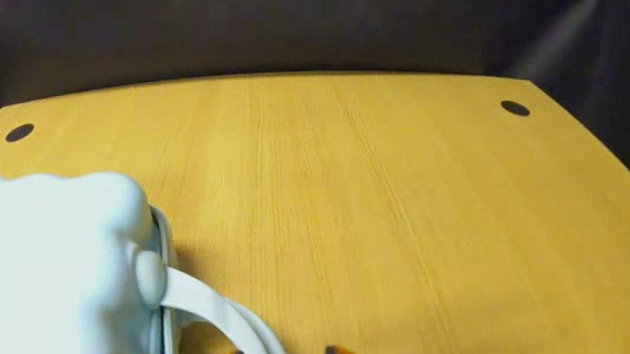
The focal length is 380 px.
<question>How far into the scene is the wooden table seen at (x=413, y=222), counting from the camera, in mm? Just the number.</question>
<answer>374</answer>
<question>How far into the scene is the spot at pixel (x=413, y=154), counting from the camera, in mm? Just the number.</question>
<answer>465</answer>
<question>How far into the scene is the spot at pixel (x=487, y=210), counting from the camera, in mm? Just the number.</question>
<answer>390</answer>
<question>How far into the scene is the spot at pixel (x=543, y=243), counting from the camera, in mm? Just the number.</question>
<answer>355</answer>
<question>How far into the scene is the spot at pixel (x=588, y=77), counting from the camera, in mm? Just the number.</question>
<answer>552</answer>
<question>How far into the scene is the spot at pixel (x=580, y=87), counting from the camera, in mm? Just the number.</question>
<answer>568</answer>
